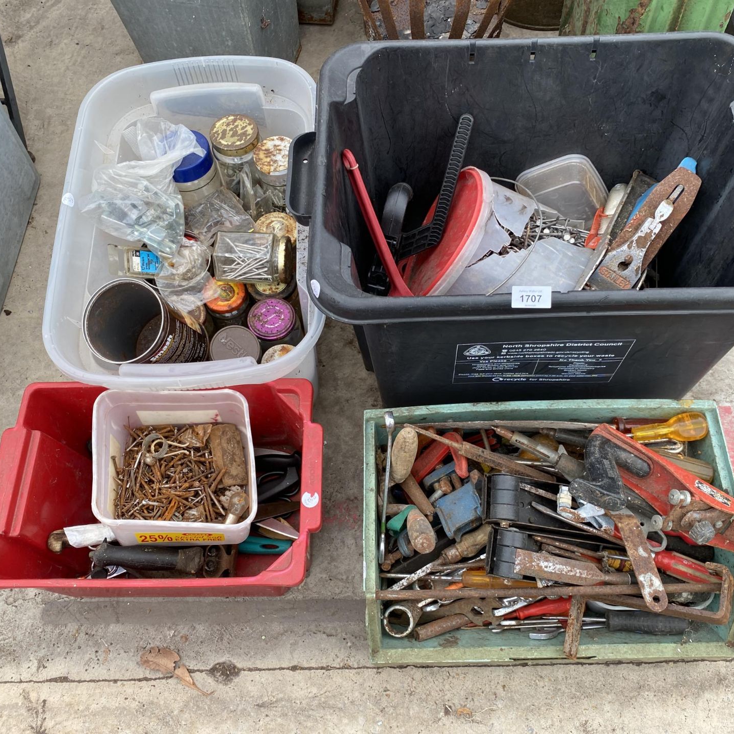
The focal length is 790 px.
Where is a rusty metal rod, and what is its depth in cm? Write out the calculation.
Location: (530, 589)
Opposite edges: (374, 595), (718, 586)
Size in the image = √((718 − 374)² + (595 − 586)²) = 344 px
True size ≈ 37.1 cm
Depth = focal length × true size / size in the image = 790 × 37.1 / 344 = 85.2 cm
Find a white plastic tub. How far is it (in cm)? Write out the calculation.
Location: (106, 144)
Opposite edges: (115, 388), (212, 56)
Size in the image = √((212 − 115)² + (388 − 56)²) = 346 px
True size ≈ 47.0 cm
Depth = focal length × true size / size in the image = 790 × 47.0 / 346 = 107.3 cm
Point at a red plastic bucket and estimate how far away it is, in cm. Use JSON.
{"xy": [65, 494], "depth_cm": 99.1}
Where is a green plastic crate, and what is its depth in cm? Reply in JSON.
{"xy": [590, 638], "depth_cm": 89.4}
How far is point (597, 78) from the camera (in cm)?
94.2
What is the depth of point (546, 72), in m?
0.937
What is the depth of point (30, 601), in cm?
102.5
